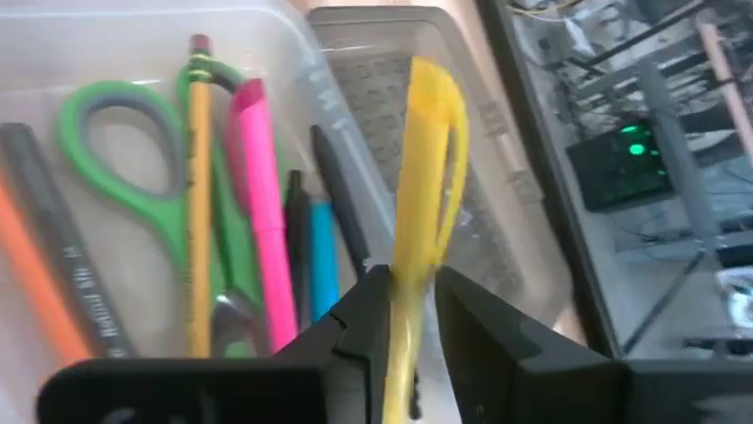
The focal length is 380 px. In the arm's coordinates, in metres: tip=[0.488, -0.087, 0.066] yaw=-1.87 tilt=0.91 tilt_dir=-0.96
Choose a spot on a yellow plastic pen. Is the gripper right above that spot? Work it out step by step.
Yellow plastic pen: at (426, 177)
Going straight down, the gripper lands at: (307, 298)
Gap right in the picture ≈ -0.014 m (measured parallel to the ground, though from here the point appears right of the landing spot)
Gap up in the picture ≈ 0.021 m
Picture right, in the arm's axes = (cos(yaw), sin(yaw)) = (cos(-1.87), sin(-1.87)) = (-0.295, -0.956)
Picture up, in the arm's axes = (-sin(yaw), cos(yaw)) = (0.956, -0.295)
Move = gap right * picture right + gap up * picture up = -0.014 * (-0.295, -0.956) + 0.021 * (0.956, -0.295) = (0.024, 0.007) m
Goal = tip + move = (0.488, -0.087) + (0.024, 0.007) = (0.512, -0.080) m
Distance to move = sqrt(0.024^2 + 0.007^2) = 0.025 m
Lined up (within 0.02 m)? 0.025 >= 0.02, so no
